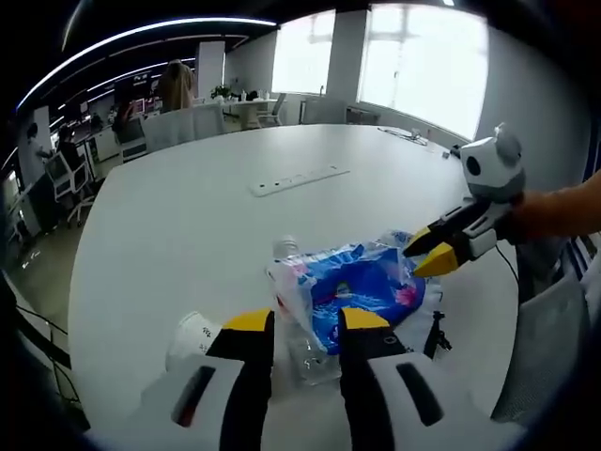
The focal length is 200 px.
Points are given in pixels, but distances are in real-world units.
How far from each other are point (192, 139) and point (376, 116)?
2298 millimetres

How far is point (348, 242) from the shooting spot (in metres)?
0.31

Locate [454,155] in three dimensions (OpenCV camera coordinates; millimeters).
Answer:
(1249, -570, 1236)

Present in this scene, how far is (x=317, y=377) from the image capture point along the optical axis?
0.457ft

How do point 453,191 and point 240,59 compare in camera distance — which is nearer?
point 453,191

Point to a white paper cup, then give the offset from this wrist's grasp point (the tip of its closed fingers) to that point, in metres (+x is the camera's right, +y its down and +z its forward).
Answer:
[191, 336], offset (-0.087, 0.038, -0.008)

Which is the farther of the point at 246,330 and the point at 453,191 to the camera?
the point at 453,191

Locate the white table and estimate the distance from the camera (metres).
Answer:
(188,216), 0.327 metres

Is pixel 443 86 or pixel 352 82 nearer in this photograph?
pixel 443 86

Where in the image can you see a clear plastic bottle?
[308,359]

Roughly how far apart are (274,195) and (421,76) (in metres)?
2.57

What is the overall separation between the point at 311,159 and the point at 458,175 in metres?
0.79

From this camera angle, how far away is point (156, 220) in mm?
307

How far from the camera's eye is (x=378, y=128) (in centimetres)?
139.7

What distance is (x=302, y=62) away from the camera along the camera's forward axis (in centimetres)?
287.2

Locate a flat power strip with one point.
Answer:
(299, 178)

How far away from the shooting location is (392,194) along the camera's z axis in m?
0.47

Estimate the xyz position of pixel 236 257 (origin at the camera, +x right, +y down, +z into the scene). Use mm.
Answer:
(-99, 49, 266)

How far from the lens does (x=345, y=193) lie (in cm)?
44.3

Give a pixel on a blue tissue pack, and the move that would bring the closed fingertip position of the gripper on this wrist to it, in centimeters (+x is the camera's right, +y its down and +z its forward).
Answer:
(362, 287), offset (5.5, 0.8, 4.7)

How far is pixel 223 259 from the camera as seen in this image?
0.26 m

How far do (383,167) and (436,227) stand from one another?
47.9 centimetres
